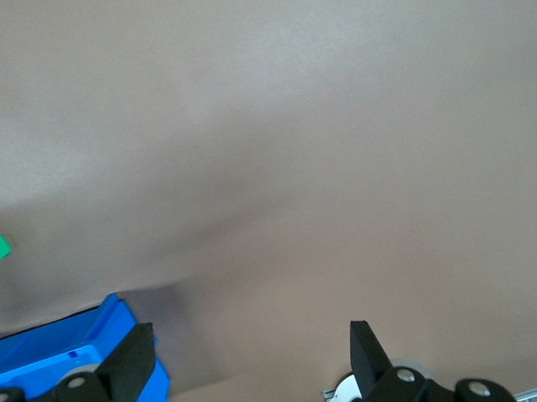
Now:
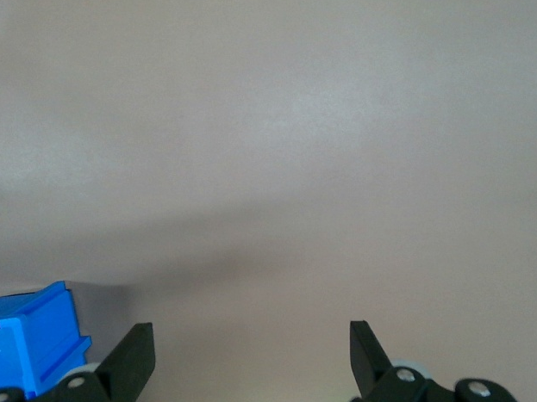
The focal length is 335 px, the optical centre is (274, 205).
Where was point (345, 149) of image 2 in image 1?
[364, 107]
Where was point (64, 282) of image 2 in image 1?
[115, 294]
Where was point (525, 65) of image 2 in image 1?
out of view
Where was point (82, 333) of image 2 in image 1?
hidden
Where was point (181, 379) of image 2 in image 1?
[246, 353]
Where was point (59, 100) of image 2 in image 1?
[56, 122]
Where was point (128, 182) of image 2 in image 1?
[149, 190]
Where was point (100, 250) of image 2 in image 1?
[141, 259]
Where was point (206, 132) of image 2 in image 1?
[215, 121]
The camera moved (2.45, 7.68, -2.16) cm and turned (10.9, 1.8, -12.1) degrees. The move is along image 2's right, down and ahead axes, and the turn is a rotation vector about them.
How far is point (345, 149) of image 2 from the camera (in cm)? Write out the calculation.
Match in image 1: (364, 107)
Lens distortion: small
With the camera's turn undone = (364, 107) rotated by (-10.9, -1.8, 12.1) degrees = (361, 192)
Parallax in y = 192 - 149 = 43 px
Pixels from centre = 192 - 205 = -13 px
Depth = (focal length * move down - pixels from centre * move ahead) / parallax = (335 * 7.68 - (-13) * (-2.16)) / 43 = (2572.8 - 28.08) / 43 = 2544.72 / 43 = 59.2 cm
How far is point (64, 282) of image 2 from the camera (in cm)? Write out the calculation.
Match in image 1: (115, 294)
Lens distortion: small
With the camera's turn undone = (115, 294) rotated by (-10.9, -1.8, 12.1) degrees = (68, 328)
Parallax in y = 328 - 282 = 46 px
Pixels from centre = 328 - 205 = 123 px
Depth = (focal length * move down - pixels from centre * move ahead) / parallax = (335 * 7.68 - 123 * (-2.16)) / 46 = (2572.8 - (-265.68)) / 46 = 2838.48 / 46 = 61.7 cm
